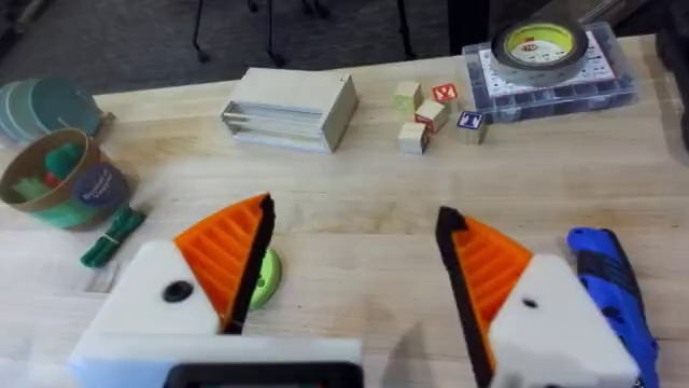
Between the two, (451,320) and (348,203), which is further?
(348,203)

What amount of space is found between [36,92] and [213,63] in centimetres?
193.3

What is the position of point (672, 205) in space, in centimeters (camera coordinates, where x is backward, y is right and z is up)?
(-41.4, 34.0, -1.8)

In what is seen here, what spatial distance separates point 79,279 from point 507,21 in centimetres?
203.3

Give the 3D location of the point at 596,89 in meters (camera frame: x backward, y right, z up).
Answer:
(-0.477, 0.301, 0.119)

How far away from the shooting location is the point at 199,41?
2634 millimetres

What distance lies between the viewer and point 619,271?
357mm

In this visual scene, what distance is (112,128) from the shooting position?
73.9 cm

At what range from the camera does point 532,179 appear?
469 mm

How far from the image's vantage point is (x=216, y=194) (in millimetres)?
578

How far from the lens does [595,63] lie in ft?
1.640

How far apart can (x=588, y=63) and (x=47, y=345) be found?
0.778 m

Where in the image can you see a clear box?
(506, 105)

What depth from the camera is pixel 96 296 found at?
1.730ft

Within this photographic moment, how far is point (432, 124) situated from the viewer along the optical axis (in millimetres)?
527

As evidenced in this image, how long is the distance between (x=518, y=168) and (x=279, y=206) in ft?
1.020

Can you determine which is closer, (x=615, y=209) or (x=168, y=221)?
(x=615, y=209)

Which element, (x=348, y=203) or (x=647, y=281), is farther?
(x=348, y=203)
